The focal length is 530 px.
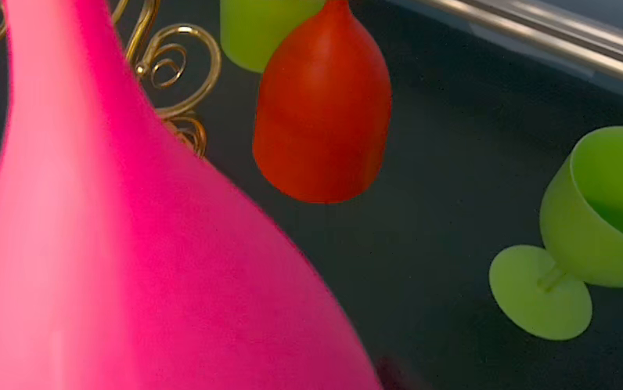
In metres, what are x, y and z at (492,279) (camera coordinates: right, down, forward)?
(0.143, 0.061, 0.545)

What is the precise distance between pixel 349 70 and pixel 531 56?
1.483ft

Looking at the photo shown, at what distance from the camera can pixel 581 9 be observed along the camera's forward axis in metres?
0.625

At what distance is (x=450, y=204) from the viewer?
0.578 meters

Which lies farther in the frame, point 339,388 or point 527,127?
point 527,127

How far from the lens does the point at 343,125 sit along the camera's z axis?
0.305 meters

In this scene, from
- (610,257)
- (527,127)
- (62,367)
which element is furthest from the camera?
(527,127)

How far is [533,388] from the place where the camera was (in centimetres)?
51.0

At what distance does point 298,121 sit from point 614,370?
0.350 metres

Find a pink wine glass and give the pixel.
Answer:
[130, 346]

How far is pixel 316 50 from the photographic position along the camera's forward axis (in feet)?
0.939

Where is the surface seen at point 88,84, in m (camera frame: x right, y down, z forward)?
(-0.023, -0.011, 0.052)

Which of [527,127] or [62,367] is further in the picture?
[527,127]

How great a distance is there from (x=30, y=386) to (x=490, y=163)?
590 mm

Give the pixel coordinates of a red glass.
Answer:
(323, 110)

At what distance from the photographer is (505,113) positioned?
0.637 m

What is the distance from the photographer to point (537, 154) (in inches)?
24.20

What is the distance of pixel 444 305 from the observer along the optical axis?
0.531 metres

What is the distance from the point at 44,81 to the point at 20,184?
0.011 meters
